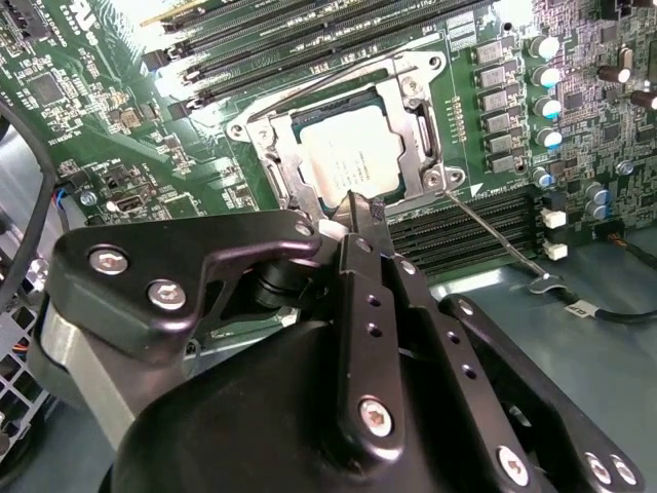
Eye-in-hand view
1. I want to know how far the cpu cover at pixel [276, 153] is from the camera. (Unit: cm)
19.2
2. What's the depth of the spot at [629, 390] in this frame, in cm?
15.6
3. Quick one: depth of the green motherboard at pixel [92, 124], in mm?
189
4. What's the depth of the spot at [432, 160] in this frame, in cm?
19.6
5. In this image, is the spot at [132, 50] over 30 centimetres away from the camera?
no
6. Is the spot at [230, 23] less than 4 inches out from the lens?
no
